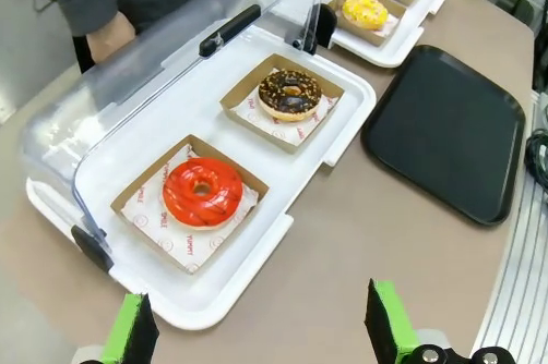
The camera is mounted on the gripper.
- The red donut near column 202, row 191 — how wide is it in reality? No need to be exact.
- That'd be about 93 mm.
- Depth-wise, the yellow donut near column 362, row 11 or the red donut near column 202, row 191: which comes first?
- Going with the red donut.
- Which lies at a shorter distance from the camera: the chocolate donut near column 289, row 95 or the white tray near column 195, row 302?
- The nearer one is the white tray.
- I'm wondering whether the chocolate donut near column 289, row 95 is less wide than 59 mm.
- no
